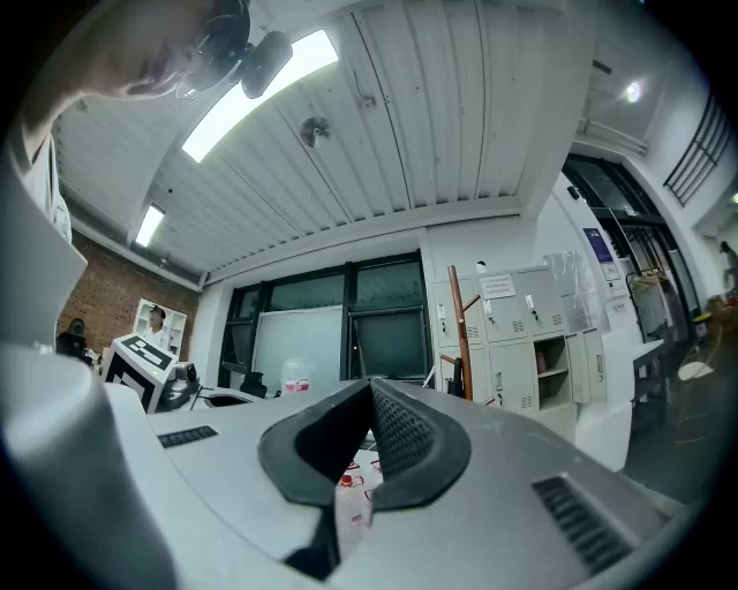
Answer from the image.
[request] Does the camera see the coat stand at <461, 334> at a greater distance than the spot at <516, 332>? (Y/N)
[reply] N
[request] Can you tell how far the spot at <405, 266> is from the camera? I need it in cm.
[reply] about 222 centimetres
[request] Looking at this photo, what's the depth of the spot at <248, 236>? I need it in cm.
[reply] about 218 centimetres
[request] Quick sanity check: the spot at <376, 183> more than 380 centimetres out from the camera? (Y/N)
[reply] N
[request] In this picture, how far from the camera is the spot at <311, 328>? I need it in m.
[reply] about 2.20 metres
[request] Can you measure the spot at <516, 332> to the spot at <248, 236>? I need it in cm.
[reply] about 315 centimetres
